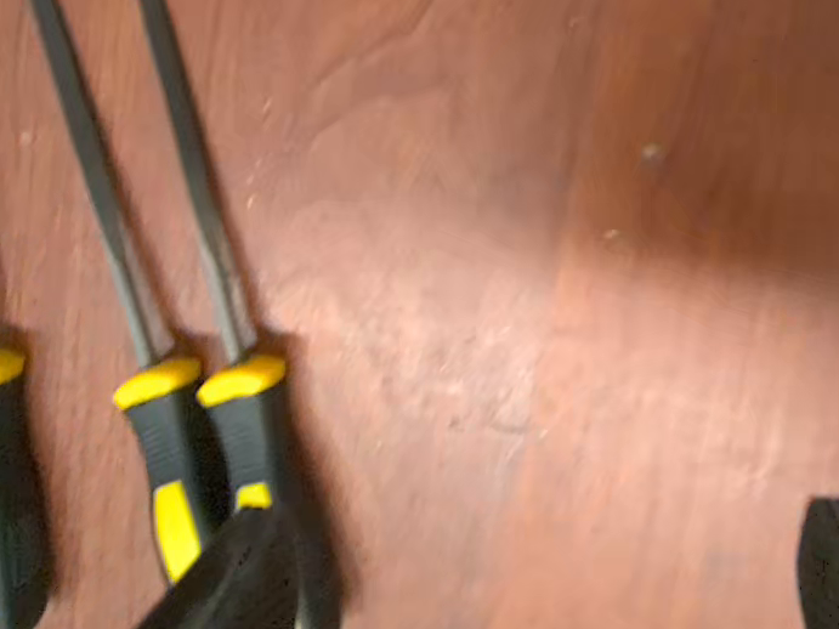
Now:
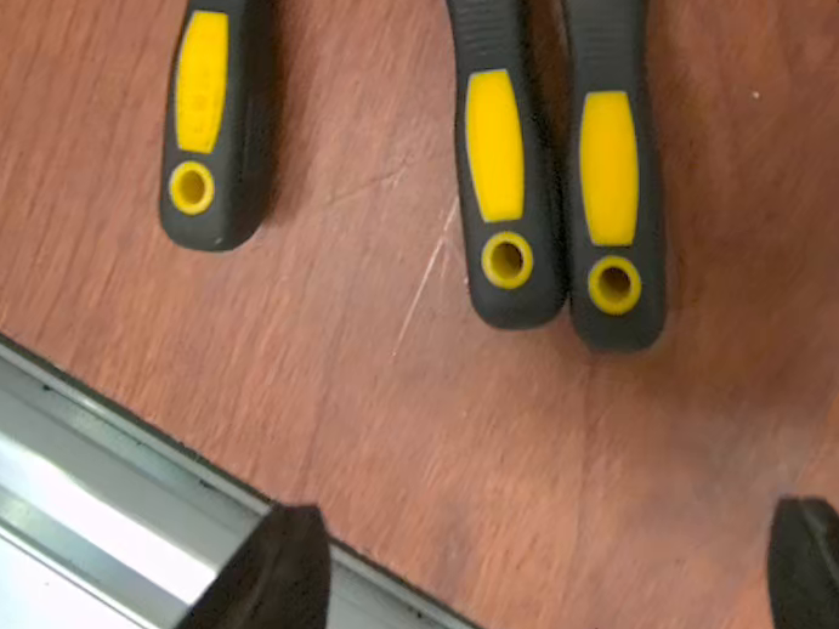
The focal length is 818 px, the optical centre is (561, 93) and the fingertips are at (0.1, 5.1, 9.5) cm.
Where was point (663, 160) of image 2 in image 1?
[324, 506]
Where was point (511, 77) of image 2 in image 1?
[184, 484]
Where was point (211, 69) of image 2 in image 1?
out of view
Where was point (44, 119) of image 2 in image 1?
out of view
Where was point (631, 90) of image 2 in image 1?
[270, 478]
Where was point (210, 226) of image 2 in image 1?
out of view
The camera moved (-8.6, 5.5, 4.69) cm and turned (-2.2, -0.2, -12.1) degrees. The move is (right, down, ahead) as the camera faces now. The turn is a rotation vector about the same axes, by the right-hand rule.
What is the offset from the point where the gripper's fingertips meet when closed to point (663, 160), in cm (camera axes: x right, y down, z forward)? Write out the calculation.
Same point in image 1: (324, 506)
Lens distortion: small
Corrected for the turn = (324, 506) rotated by (2.2, 0.2, 12.1) degrees = (255, 410)
Disparity in x = 255 - 663 = -408 px
Pixels from centre = 255 - 561 = -306 px
Depth = (focal length · move right - pixels from centre · move ahead) / disparity = (818 · (-8.6) - (-306) · 4.69) / (-408) = (-7034.8 - (-1435.14)) / (-408) = -5599.66 / (-408) = 13.7 cm
Right of the camera = (x - centre x) · depth / focal length = (663 - 561) · 13.7 / 818 = 1.7 cm
Down from the camera = (y - centre y) · depth / focal length = (160 - 93) · 13.7 / 818 = 1.1 cm
Offset = (right, down, depth) - fingertips = (1.7, 1.1, 13.7) - (0.1, 5.1, 9.5) = (1.6, -4.0, 4.2) cm
Would closing now pinch that exact spot? no
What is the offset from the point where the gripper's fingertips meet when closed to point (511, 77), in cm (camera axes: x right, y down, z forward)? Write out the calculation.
Same point in image 1: (184, 484)
Lens distortion: small
Corrected for the turn = (184, 484) rotated by (2.2, 0.2, 12.1) degrees = (124, 360)
Disparity in x = 124 - 511 = -387 px
Pixels from centre = 124 - 561 = -437 px
Depth = (focal length · move right - pixels from centre · move ahead) / disparity = (818 · (-8.6) - (-437) · 4.69) / (-387) = (-7034.8 - (-2049.53)) / (-387) = -4985.27 / (-387) = 12.9 cm
Right of the camera = (x - centre x) · depth / focal length = (511 - 561) · 12.9 / 818 = -0.8 cm
Down from the camera = (y - centre y) · depth / focal length = (77 - 93) · 12.9 / 818 = -0.3 cm
Offset = (right, down, depth) - fingertips = (-0.8, -0.3, 12.9) - (0.1, 5.1, 9.5) = (-0.9, -5.4, 3.4) cm
Would closing now pinch that exact spot? no
